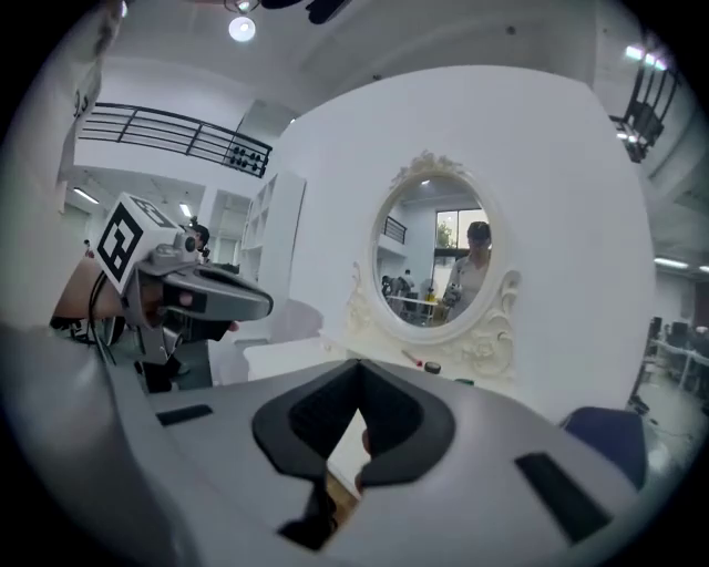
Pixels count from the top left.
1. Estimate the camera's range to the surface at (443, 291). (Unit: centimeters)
I'd estimate 52.5 centimetres.
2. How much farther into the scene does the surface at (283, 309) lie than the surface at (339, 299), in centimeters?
42.6 centimetres farther.
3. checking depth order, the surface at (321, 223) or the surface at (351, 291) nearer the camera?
The surface at (351, 291) is nearer the lens.
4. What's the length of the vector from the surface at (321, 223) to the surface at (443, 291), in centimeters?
approx 82.3 centimetres
